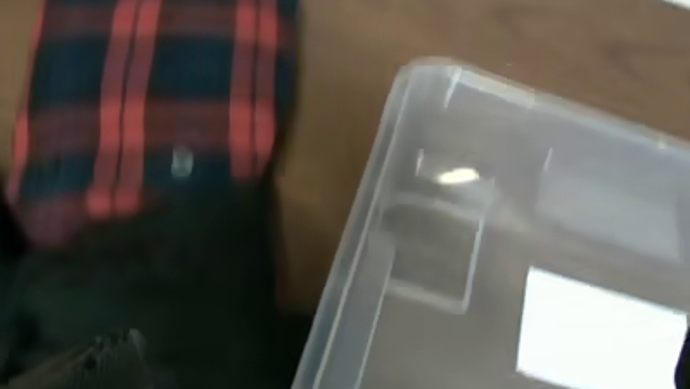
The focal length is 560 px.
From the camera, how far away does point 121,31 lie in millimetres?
365

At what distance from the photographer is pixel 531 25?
507 millimetres

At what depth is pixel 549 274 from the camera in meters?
0.396

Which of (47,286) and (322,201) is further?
(322,201)

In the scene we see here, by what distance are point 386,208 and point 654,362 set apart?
215 mm

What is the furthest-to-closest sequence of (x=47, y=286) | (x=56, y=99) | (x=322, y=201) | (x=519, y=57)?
(x=519, y=57)
(x=322, y=201)
(x=56, y=99)
(x=47, y=286)

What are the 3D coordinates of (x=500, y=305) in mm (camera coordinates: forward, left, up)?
(384, -108, -76)

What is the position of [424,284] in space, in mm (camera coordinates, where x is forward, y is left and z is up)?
(385, -55, -61)

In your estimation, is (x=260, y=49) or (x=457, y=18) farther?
(x=457, y=18)

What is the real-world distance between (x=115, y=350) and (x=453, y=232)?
0.330 meters

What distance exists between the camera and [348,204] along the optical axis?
1.338ft

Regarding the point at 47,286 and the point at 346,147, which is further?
the point at 346,147

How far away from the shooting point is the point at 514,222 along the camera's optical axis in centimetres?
39.4

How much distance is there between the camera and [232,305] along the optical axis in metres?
0.330

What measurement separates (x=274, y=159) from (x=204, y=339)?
143 millimetres

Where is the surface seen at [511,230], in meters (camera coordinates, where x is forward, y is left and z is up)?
(0.399, -0.120, -0.026)

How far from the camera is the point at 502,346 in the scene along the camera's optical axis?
0.372 meters

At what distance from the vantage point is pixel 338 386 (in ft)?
1.152

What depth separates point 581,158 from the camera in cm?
31.1

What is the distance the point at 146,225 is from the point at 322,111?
0.165m

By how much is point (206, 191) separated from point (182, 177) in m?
0.016

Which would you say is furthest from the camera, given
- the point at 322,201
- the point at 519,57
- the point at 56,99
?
the point at 519,57

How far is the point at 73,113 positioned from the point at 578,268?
0.351m
